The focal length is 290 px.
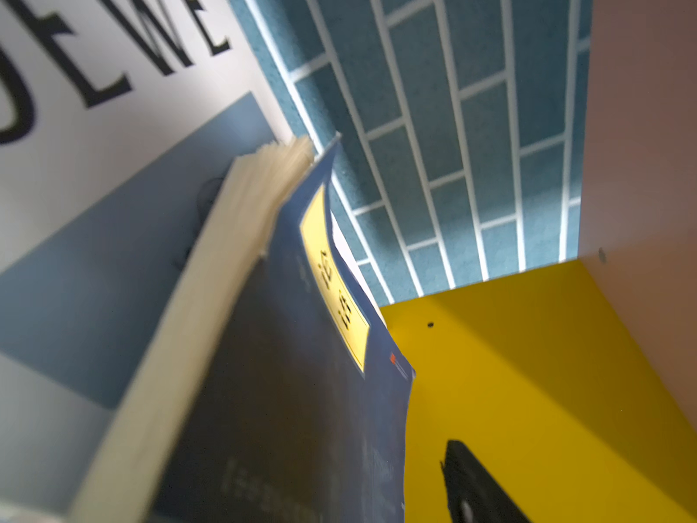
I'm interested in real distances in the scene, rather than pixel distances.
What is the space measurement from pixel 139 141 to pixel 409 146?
231mm

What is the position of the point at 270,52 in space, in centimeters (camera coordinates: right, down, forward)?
(-6.1, -15.3, 24.7)

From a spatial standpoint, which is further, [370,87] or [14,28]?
[370,87]

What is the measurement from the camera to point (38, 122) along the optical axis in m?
0.070

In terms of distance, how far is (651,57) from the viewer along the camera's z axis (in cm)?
12.7

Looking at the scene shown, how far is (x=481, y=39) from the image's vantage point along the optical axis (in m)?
0.227

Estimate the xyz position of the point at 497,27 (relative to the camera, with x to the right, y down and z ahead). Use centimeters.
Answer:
(10.8, -15.6, 22.2)

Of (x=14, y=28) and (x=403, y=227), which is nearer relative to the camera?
(x=14, y=28)

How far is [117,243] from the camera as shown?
0.078 metres

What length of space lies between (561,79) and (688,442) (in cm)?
23.8

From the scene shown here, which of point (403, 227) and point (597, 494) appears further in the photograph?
point (403, 227)

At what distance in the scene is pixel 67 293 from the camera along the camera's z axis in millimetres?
66

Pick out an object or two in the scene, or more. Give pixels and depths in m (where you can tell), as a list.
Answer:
- LOEWE book [62, 135]: 0.074 m
- navy book [293, 385]

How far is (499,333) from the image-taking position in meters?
0.225

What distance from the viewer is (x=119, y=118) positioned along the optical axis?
8.8 centimetres

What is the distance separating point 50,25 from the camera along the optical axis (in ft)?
0.257

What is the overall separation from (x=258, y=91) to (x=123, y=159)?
0.091 meters

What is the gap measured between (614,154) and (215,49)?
21.0 cm
